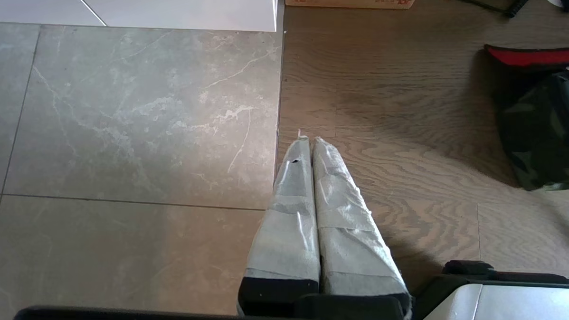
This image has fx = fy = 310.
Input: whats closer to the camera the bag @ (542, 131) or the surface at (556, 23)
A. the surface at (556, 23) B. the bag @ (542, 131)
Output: B
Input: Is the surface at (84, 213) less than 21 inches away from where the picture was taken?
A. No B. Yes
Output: A
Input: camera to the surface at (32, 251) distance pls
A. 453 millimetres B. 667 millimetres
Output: B
